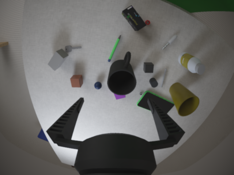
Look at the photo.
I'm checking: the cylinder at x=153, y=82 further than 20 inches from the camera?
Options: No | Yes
No
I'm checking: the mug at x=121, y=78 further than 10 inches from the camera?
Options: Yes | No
Yes
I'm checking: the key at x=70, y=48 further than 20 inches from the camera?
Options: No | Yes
No
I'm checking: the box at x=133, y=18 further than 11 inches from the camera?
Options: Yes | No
No
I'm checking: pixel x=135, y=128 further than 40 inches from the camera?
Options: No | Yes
No
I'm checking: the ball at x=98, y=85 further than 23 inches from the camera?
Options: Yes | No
No
